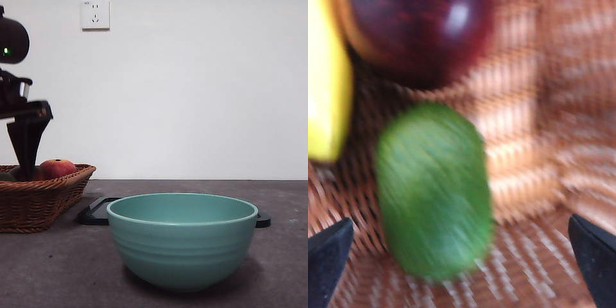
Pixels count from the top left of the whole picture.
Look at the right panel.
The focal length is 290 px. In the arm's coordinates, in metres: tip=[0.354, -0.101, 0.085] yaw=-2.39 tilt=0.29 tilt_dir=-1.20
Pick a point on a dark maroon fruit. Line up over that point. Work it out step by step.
Dark maroon fruit: at (420, 33)
Spot straight below the gripper: (464, 224)
Gap right in the image ≈ -0.017 m
Gap up in the image ≈ 0.074 m
Image right, in the arm's axes = (cos(yaw), sin(yaw)) = (cos(-2.39), sin(-2.39)) = (-0.731, -0.683)
Image up, in the arm's axes = (-sin(yaw), cos(yaw)) = (0.683, -0.731)
Move = gap right × image right + gap up × image up = -0.017 × (-0.731, -0.683) + 0.074 × (0.683, -0.731) = (0.063, -0.042) m
Goal = tip + move = (0.354, -0.101) + (0.063, -0.042) = (0.417, -0.143) m
Length of the move = √(0.063² + (-0.042)²) = 0.076 m
Lined up before the move (within 0.02 m)? 0.076 ≥ 0.02, so no
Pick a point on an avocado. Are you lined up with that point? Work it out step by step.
Avocado: at (433, 193)
Spot straight below the gripper: (464, 224)
Gap right in the image ≈ -0.013 m
Gap up in the image ≈ 0.014 m
Image right, in the arm's axes = (cos(yaw), sin(yaw)) = (cos(-2.39), sin(-2.39)) = (-0.731, -0.683)
Image up, in the arm's axes = (-sin(yaw), cos(yaw)) = (0.683, -0.731)
Move = gap right × image right + gap up × image up = -0.013 × (-0.731, -0.683) + 0.014 × (0.683, -0.731) = (0.019, -0.001) m
Goal = tip + move = (0.354, -0.101) + (0.019, -0.001) = (0.373, -0.102) m
Length of the move = √(0.019² + (-0.001)²) = 0.019 m
Lined up (within 0.02 m)? 0.019 < 0.02, so yes
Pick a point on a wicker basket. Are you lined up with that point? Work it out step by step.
Wicker basket: at (541, 128)
Spot straight below the gripper: (464, 224)
Gap right in the image ≈ 0.056 m
Gap up in the image ≈ 0.039 m
Image right, in the arm's axes = (cos(yaw), sin(yaw)) = (cos(-2.39), sin(-2.39)) = (-0.731, -0.683)
Image up, in the arm's axes = (-sin(yaw), cos(yaw)) = (0.683, -0.731)
Move = gap right × image right + gap up × image up = 0.056 × (-0.731, -0.683) + 0.039 × (0.683, -0.731) = (-0.014, -0.067) m
Goal = tip + move = (0.354, -0.101) + (-0.014, -0.067) = (0.340, -0.168) m
Length of the move = √((-0.014)² + (-0.067)²) = 0.068 m
Lined up (within 0.02 m)? 0.068 ≥ 0.02, so no
